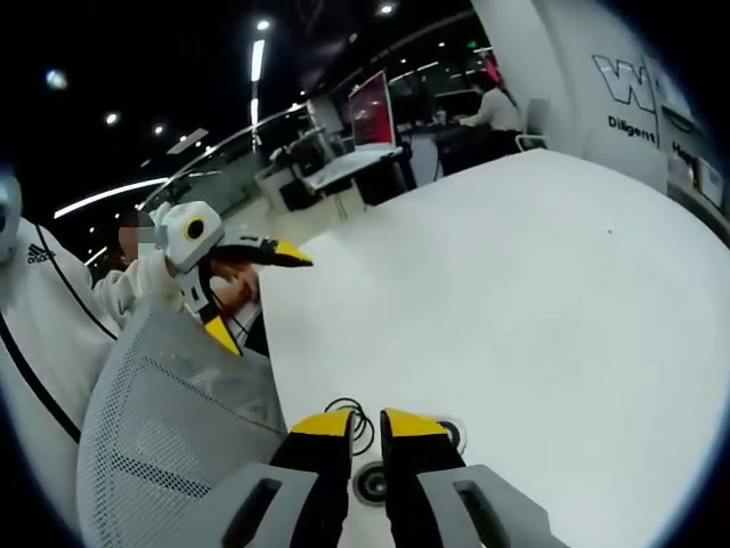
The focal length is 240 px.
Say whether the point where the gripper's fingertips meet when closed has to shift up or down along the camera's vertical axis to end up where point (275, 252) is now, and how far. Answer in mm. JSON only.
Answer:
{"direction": "up", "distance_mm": 105}

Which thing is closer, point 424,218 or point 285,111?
point 424,218

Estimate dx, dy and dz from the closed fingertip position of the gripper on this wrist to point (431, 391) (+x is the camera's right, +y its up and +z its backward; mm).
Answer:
(56, -34, -84)

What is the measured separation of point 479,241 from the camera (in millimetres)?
356

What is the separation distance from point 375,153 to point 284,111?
454.2 centimetres

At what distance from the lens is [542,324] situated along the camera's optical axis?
21.3 centimetres

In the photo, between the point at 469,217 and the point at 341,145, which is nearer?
the point at 469,217

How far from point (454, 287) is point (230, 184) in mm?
5110

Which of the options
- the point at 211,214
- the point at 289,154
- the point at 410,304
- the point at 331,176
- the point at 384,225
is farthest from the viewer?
the point at 289,154

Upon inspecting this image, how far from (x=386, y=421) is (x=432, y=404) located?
0.414 ft

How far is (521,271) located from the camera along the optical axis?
0.280 metres

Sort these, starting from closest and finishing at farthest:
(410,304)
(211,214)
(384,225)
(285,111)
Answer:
(211,214), (410,304), (384,225), (285,111)

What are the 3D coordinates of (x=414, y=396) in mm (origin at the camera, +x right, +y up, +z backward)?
(44, -101, -210)

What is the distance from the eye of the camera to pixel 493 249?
0.331 meters

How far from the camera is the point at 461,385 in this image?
203 mm

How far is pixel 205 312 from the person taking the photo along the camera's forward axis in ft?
0.691

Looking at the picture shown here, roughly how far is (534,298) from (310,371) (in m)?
0.284

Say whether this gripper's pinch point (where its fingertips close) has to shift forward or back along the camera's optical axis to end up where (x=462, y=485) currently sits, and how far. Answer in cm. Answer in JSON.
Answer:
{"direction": "back", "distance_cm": 8.0}

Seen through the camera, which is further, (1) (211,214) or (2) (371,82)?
(2) (371,82)

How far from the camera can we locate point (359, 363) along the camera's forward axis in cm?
25.9

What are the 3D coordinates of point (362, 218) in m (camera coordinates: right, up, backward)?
(-0.015, 0.170, -0.558)

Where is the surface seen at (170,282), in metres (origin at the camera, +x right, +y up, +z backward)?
(-0.259, 0.010, -0.238)

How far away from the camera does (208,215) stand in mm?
219

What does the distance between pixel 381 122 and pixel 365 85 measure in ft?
0.544

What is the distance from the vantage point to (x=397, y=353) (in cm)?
25.4

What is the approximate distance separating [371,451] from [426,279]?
0.757 ft

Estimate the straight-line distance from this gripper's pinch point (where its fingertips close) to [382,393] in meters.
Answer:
0.107
